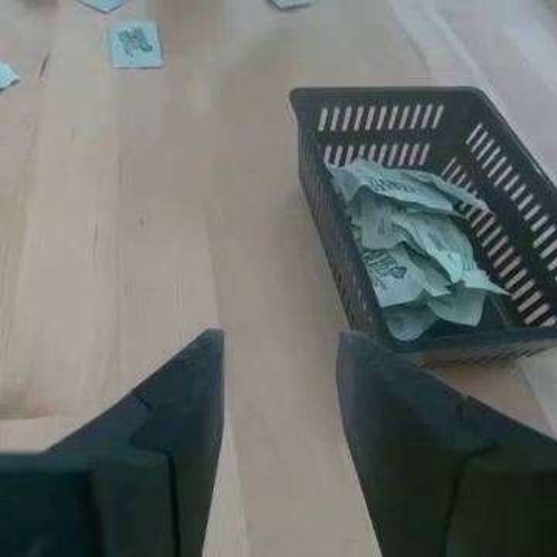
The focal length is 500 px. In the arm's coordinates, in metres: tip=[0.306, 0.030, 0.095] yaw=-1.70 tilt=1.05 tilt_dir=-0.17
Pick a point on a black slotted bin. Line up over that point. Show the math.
Black slotted bin: at (426, 129)
Where the gripper would land: (244, 503)
Offset right in the picture ~ 0.105 m
Offset up in the picture ~ 0.196 m
Picture right, in the arm's axes = (cos(yaw), sin(yaw)) = (cos(-1.70), sin(-1.70)) = (-0.129, -0.992)
Picture up, in the arm's axes = (-sin(yaw), cos(yaw)) = (0.992, -0.129)
Move = offset right * picture right + offset up * picture up = 0.105 * (-0.129, -0.992) + 0.196 * (0.992, -0.129) = (0.181, -0.129) m
New position = tip + move = (0.306, 0.030) + (0.181, -0.129) = (0.487, -0.099) m
Distance to move = sqrt(0.181**2 + (-0.129)**2) = 0.222 m
Lined up before the move (within 0.02 m)? 0.222 >= 0.02, so no
